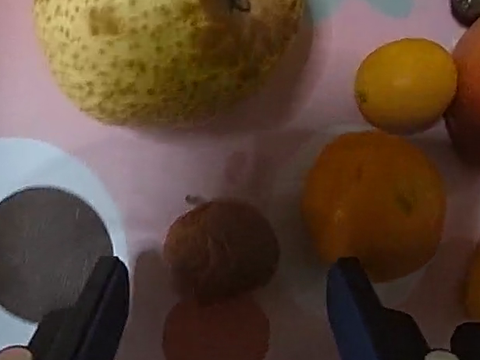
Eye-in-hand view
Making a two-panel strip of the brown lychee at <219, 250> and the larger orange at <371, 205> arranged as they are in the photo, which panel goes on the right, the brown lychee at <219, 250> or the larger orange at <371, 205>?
The larger orange
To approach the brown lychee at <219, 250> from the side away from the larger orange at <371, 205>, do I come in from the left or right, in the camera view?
Left
